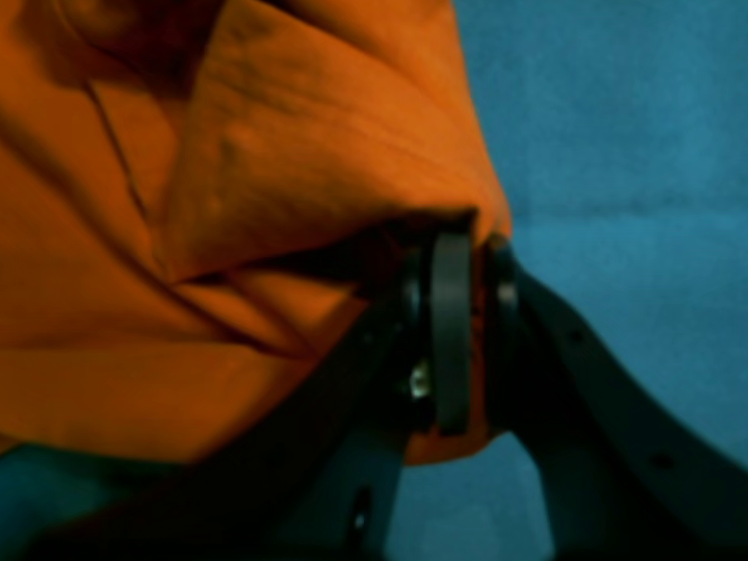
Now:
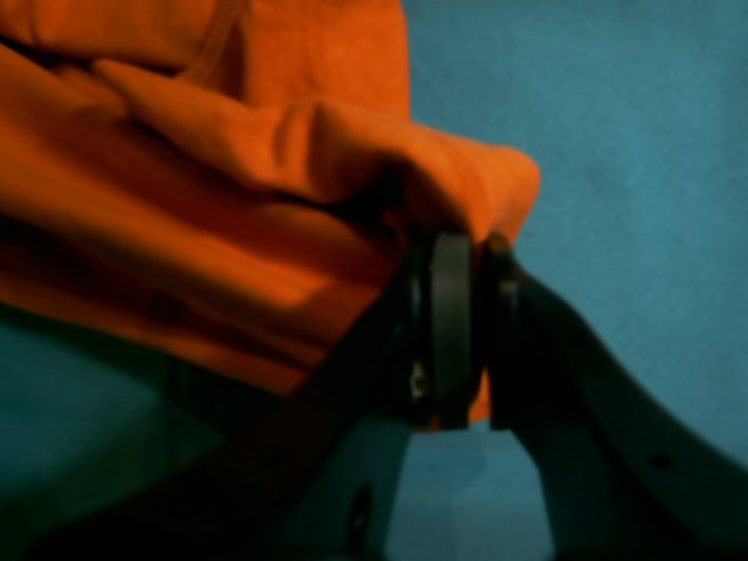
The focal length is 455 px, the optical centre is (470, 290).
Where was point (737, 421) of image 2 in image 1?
[631, 155]
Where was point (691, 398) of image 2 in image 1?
[569, 135]
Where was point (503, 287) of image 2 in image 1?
on the gripper
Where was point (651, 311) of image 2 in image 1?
[508, 33]
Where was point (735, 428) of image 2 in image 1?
[628, 163]
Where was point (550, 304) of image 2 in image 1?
on the gripper
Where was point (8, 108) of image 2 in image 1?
out of view
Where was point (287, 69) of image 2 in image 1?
out of view
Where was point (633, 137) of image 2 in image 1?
out of view
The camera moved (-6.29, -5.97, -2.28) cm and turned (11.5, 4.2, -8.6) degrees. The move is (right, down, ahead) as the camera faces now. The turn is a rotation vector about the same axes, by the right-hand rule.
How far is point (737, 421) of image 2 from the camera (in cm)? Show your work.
Match in image 1: (631, 155)
Lens distortion: small
Without the rotation = (631, 155) rotated by (-11.5, -4.2, 8.6) degrees = (600, 273)
Parallax in y = 273 - 421 = -148 px
Pixels from centre = 273 - 290 = -17 px
Depth = (focal length · move down - pixels from centre · move ahead) / parallax = (455 · (-5.97) - (-17) · (-2.28)) / (-148) = (-2716.35 - 38.76) / (-148) = -2755.11 / (-148) = 18.6 cm
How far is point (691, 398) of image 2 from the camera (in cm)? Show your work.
Match in image 1: (569, 135)
Lens distortion: small
Without the rotation = (569, 135) rotated by (-11.5, -4.2, 8.6) degrees = (545, 246)
Parallax in y = 246 - 398 = -152 px
Pixels from centre = 246 - 290 = -44 px
Depth = (focal length · move down - pixels from centre · move ahead) / parallax = (455 · (-5.97) - (-44) · (-2.28)) / (-152) = (-2716.35 - 100.32) / (-152) = -2816.67 / (-152) = 18.5 cm
